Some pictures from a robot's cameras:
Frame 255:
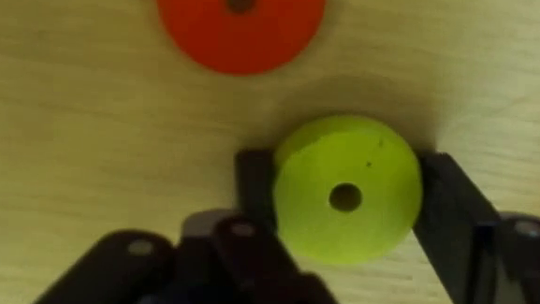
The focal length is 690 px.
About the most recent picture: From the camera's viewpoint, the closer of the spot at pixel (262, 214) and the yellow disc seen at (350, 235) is the spot at pixel (262, 214).
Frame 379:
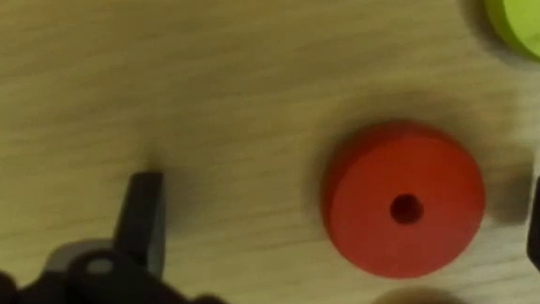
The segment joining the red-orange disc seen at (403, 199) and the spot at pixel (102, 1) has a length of 0.082 meters.
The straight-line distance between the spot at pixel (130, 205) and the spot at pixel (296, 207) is 0.045 meters.
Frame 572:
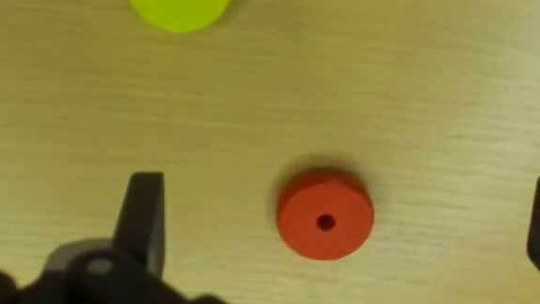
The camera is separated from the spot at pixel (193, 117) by 0.256 meters.
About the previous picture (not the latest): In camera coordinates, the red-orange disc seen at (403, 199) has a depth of 0.163 meters.
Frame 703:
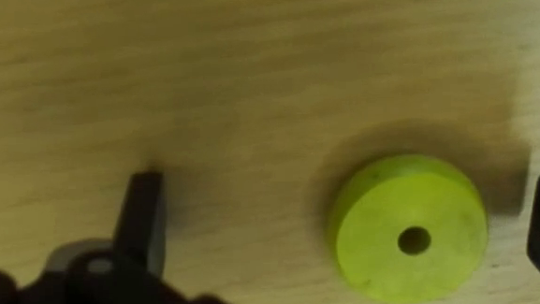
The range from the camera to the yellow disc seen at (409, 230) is 0.170 meters.
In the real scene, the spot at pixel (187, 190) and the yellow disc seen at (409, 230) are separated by 0.054 meters, point to point.
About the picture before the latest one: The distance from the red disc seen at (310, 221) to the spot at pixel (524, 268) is 0.095 meters.
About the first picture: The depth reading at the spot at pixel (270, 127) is 0.168 meters.
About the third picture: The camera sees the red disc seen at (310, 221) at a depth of 0.268 meters.
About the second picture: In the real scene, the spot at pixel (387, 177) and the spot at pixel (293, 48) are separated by 0.036 meters, point to point.
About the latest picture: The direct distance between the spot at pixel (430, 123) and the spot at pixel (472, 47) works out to 0.020 meters.
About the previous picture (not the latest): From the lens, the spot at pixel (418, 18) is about 0.240 meters away.
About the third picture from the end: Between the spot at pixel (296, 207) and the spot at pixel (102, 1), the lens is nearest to the spot at pixel (102, 1).
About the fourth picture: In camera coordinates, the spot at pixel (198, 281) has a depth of 0.174 meters.
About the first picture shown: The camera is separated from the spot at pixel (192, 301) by 0.118 meters.
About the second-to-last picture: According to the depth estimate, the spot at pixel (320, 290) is 0.297 meters from the camera.
